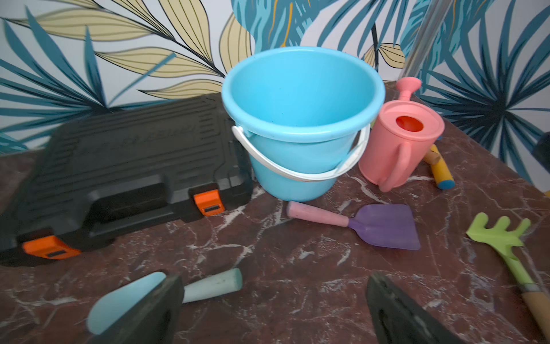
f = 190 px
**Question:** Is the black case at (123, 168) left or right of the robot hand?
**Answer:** left

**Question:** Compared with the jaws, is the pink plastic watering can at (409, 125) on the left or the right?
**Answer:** right

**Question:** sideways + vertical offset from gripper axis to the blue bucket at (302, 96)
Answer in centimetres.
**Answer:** right: 5.6 cm and up: 4.0 cm

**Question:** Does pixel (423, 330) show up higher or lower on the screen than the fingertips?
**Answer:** lower

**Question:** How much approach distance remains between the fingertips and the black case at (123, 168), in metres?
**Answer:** about 0.226 m

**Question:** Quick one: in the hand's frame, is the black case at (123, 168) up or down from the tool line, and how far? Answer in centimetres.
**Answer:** down: 5.4 cm

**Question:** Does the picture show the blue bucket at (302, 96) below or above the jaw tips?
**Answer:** above

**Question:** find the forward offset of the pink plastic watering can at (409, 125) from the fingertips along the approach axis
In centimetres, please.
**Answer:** about 25.7 cm

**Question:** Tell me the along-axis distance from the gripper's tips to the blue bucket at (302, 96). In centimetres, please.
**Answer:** about 33.7 cm

